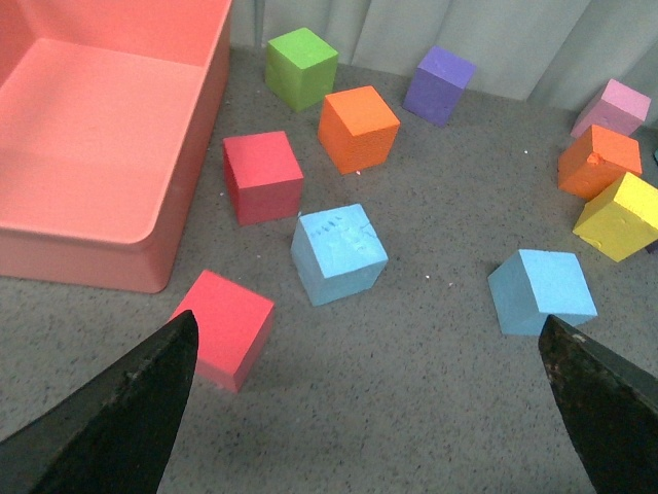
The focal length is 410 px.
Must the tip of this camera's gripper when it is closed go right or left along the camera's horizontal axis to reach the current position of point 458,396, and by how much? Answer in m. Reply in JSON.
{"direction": "right", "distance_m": 0.101}

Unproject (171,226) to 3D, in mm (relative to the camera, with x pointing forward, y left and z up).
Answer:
(326, 125, 21)

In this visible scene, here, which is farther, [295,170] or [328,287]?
[295,170]

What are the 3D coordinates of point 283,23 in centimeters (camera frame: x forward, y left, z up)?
(52.5, 5.8, 29.6)

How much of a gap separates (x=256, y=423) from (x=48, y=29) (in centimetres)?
51.1

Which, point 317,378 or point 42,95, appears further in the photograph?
point 42,95

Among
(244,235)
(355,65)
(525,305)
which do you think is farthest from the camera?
(355,65)

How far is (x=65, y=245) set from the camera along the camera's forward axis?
10.62 inches

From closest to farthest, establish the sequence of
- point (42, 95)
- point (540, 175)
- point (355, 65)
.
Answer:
point (42, 95) < point (540, 175) < point (355, 65)

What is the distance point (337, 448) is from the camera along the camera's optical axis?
12.29 inches

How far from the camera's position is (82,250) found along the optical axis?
10.82 inches

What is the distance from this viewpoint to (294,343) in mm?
350

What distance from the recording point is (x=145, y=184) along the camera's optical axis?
406mm

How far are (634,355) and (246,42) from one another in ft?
1.929

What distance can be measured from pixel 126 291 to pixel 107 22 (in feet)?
1.109

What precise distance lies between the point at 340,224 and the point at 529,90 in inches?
16.60

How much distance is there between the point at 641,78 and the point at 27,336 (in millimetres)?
780

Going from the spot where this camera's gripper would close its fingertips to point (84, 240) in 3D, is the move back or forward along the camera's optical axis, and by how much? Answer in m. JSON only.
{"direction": "forward", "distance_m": 0.157}

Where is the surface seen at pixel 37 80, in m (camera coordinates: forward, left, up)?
(0.454, 0.325, 0.192)

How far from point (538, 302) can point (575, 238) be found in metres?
0.180

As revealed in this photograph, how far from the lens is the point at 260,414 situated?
1.033 feet

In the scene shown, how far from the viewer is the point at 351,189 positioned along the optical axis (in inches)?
17.80

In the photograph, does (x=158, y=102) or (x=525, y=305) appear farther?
(x=158, y=102)

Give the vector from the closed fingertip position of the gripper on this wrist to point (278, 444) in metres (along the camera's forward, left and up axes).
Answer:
(0.205, 0.048, -0.125)

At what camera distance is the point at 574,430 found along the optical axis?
89 millimetres

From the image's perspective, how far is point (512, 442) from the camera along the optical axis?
1.109 feet

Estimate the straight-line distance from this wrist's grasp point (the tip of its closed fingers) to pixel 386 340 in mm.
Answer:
273
